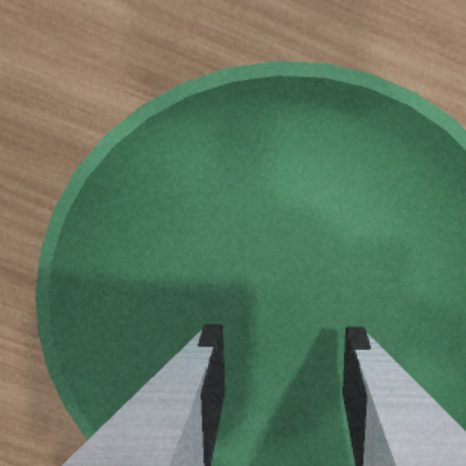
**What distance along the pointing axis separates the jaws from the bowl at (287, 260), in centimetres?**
Around 1.6 centimetres forward.

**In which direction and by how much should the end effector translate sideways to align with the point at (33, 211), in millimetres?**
Close to 72 millimetres left.

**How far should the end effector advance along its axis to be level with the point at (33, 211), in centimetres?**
Around 1.8 centimetres forward.

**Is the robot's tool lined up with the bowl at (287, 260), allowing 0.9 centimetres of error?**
nope

